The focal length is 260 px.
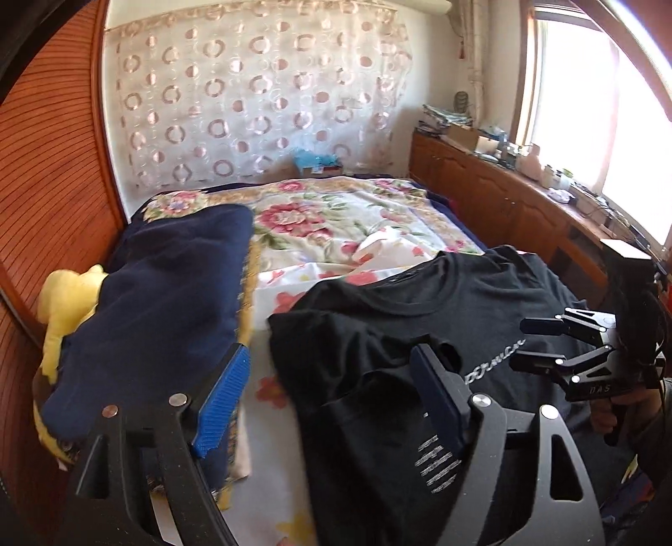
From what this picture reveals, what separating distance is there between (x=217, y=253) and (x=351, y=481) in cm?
21.3

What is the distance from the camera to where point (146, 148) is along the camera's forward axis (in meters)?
1.328

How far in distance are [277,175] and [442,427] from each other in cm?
198.4

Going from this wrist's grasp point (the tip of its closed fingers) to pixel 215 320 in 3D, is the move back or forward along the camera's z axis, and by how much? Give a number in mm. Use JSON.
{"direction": "forward", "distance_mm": 38}

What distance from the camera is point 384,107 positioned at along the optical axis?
1.617 metres

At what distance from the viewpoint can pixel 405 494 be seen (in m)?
0.143

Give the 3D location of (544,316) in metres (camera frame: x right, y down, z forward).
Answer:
(0.317, 0.049, 0.283)

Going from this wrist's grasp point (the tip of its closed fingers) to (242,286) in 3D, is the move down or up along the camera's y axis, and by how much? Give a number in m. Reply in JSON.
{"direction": "up", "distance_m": 0.032}

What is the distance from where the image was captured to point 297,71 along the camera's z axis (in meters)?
1.333

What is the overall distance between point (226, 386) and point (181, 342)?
0.092 meters

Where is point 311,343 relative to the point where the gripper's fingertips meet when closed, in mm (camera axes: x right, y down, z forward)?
(-16, 20, 100)

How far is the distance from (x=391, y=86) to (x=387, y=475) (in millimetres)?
2168

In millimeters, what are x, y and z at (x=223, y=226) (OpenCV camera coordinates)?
(-103, -55, 234)

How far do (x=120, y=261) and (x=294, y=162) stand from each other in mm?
1451

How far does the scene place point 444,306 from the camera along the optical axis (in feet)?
0.977

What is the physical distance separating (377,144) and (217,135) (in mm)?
1209

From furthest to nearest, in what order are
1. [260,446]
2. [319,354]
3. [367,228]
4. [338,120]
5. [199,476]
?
[338,120], [367,228], [319,354], [260,446], [199,476]

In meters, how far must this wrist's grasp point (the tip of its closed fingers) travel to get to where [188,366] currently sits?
0.094

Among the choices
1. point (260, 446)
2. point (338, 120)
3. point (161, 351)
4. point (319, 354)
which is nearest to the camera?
point (161, 351)

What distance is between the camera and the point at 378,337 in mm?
254

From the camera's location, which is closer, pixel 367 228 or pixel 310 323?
pixel 310 323

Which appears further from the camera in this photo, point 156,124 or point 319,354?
point 156,124

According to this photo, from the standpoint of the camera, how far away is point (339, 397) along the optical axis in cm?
20.5

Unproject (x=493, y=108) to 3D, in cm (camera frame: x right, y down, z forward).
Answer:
(124.6, -133.0, 134.1)

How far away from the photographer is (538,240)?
1027mm

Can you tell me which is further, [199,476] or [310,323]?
[310,323]

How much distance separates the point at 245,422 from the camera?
0.613 feet
